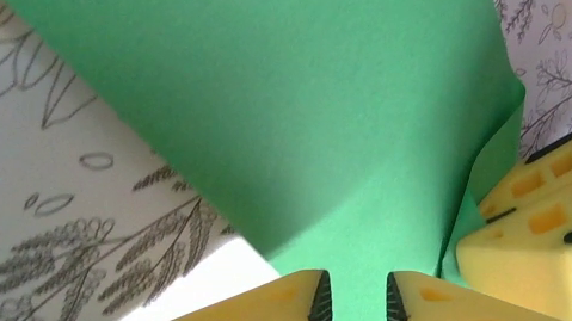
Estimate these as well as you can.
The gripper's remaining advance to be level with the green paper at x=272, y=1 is 3.1 centimetres.
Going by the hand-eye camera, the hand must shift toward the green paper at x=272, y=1 up.
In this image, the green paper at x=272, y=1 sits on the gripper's left.
